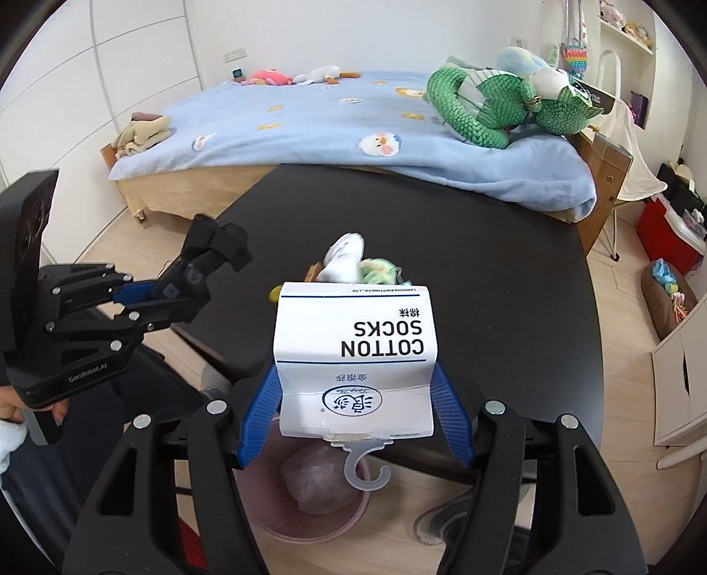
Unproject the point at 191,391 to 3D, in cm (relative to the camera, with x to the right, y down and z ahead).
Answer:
(-28.9, 18.7, 39.8)

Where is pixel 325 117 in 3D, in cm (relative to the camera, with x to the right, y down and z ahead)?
(-7.8, -46.8, 64.8)

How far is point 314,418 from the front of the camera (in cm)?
10.4

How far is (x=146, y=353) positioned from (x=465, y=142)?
647mm

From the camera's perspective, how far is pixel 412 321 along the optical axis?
107 mm

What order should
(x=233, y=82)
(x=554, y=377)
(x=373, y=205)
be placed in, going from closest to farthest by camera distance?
1. (x=554, y=377)
2. (x=373, y=205)
3. (x=233, y=82)

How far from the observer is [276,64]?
1.307m

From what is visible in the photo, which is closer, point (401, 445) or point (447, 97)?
point (401, 445)

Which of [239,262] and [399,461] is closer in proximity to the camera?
[239,262]

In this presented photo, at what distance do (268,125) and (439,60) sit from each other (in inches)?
43.57

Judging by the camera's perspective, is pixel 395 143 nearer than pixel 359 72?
Yes

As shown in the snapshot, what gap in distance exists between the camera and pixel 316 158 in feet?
1.618

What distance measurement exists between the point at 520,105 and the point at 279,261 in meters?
0.525

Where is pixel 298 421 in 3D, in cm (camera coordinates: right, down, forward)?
(-2.3, 5.7, 10.4)

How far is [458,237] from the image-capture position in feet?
1.100

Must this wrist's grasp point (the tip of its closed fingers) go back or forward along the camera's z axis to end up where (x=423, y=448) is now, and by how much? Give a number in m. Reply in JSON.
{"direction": "forward", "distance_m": 0.054}

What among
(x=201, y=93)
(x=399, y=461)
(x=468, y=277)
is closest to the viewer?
(x=468, y=277)

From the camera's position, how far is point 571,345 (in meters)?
0.219

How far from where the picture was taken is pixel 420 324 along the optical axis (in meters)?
0.106

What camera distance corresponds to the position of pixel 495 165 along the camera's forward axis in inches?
15.11

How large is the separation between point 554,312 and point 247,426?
1.037 ft

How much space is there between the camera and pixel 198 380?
0.638m

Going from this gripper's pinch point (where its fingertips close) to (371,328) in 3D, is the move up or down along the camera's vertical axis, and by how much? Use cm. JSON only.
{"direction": "up", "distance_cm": 2.0}

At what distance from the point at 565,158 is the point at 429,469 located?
0.626m

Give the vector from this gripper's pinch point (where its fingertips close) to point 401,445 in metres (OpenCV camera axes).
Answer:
(0.038, 0.092, 0.062)

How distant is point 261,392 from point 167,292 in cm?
11.4

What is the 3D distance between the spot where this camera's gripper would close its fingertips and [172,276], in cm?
13.0
